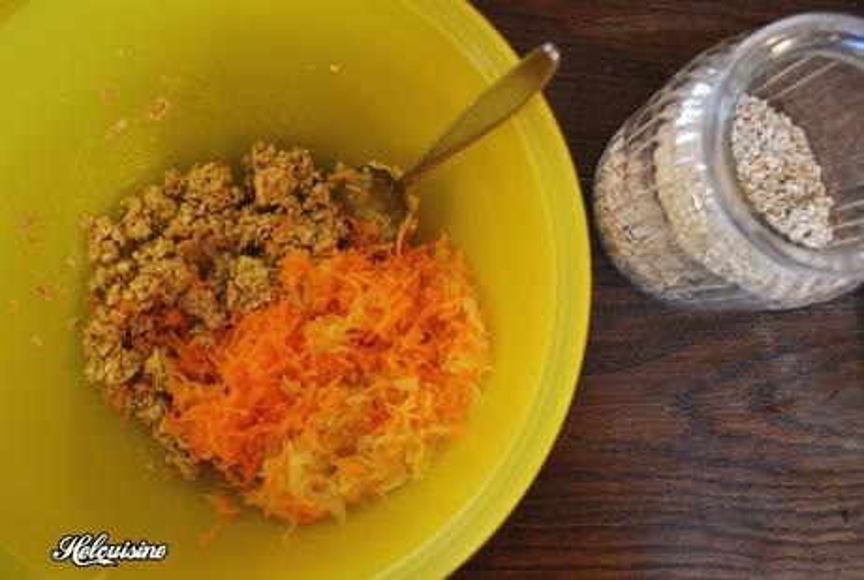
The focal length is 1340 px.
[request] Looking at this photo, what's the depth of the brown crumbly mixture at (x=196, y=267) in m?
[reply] 0.644 meters.
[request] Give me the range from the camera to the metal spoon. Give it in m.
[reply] 0.574 meters.
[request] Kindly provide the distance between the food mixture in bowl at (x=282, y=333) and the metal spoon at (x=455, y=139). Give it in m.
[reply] 0.123 meters.
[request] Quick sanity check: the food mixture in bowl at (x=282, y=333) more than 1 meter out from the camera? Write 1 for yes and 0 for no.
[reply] 0
